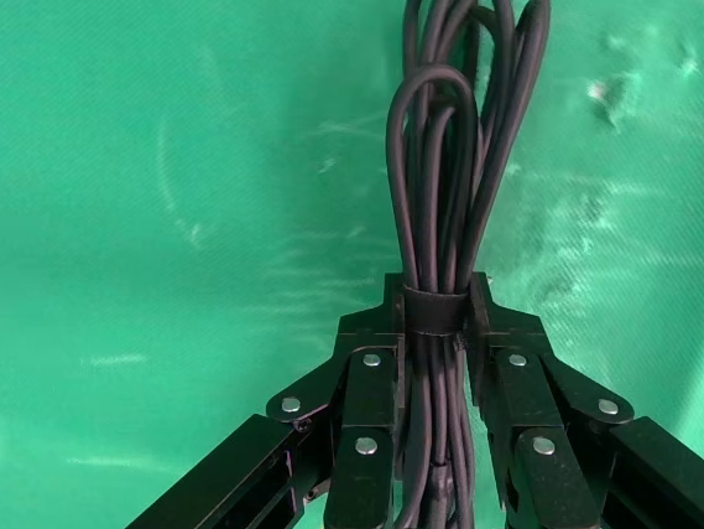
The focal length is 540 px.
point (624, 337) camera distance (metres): 0.180
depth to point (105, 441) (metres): 0.206
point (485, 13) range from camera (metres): 0.147
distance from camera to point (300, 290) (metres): 0.185
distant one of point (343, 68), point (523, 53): point (343, 68)
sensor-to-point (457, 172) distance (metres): 0.148
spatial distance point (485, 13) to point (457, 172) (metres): 0.045
